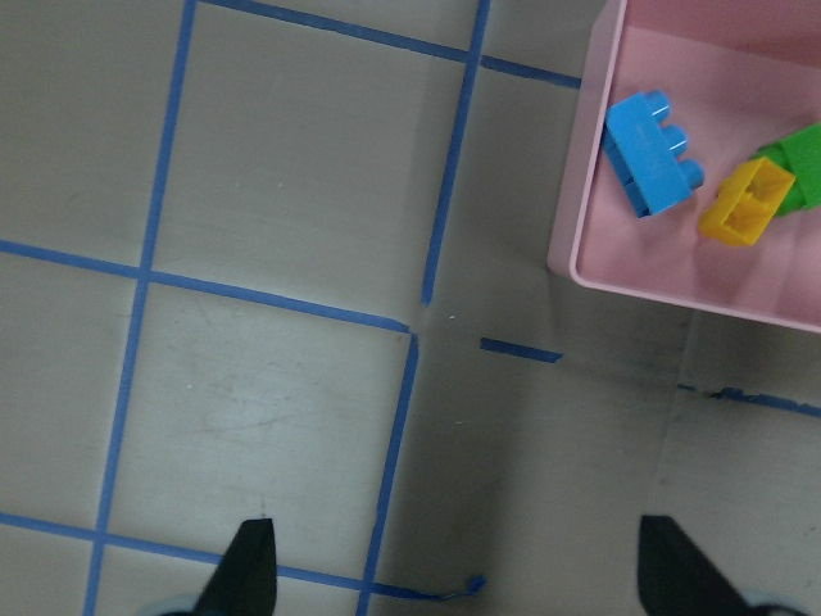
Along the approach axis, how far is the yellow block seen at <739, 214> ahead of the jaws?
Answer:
About 33.7 cm
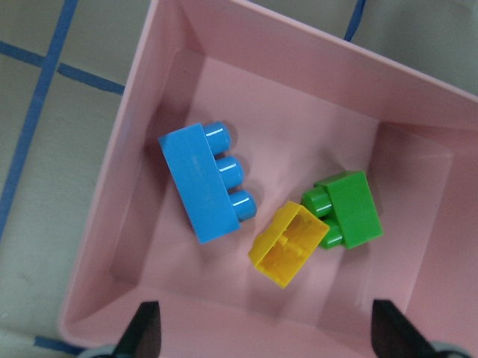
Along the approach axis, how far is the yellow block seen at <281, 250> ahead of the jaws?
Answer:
About 13.2 cm
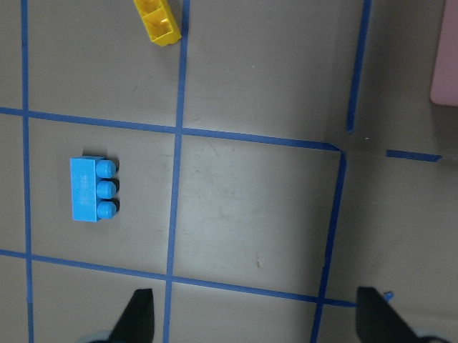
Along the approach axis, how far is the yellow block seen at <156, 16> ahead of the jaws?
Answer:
About 28.2 cm
